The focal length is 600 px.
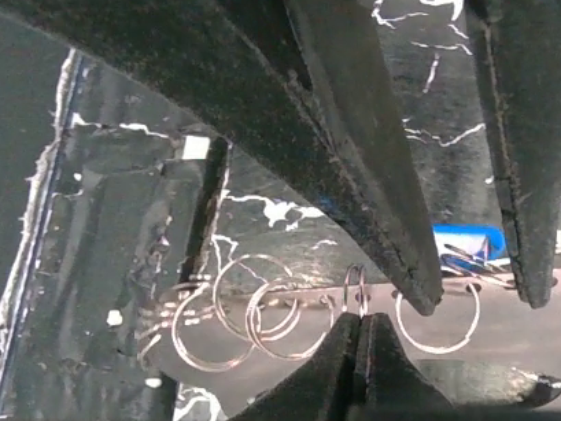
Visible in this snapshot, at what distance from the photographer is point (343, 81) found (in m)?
0.092

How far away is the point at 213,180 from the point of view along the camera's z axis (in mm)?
246

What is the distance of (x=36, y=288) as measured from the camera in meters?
0.257

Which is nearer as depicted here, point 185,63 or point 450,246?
point 185,63

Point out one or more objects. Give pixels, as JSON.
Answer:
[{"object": "keyring", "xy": [440, 351]}]

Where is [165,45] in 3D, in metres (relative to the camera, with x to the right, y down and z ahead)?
(-0.012, -0.018, 0.069)

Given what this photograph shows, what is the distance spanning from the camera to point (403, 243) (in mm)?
106

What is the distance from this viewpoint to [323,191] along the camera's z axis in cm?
9.4

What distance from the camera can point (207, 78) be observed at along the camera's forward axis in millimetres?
75

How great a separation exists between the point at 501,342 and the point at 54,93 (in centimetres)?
20.5

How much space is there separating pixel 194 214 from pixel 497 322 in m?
0.126

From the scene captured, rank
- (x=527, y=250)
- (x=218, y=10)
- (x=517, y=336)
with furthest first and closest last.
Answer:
(x=517, y=336), (x=527, y=250), (x=218, y=10)

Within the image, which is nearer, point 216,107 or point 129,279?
point 216,107

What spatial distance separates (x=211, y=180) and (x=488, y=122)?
0.577 feet

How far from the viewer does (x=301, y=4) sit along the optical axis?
82 millimetres

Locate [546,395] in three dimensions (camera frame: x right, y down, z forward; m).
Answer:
(0.093, 0.065, 0.193)

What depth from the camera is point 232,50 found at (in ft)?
0.232

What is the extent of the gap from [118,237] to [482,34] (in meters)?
0.208
